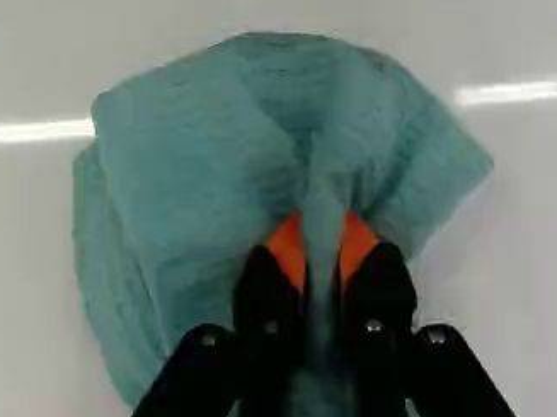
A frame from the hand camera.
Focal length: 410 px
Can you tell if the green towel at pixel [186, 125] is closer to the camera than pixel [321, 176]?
no

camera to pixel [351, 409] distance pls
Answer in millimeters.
140 mm

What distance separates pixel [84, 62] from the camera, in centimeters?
23.3 cm

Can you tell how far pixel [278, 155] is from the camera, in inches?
7.0 in

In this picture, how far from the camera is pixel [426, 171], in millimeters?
180 mm

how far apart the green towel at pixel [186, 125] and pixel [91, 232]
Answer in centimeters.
6.7 cm

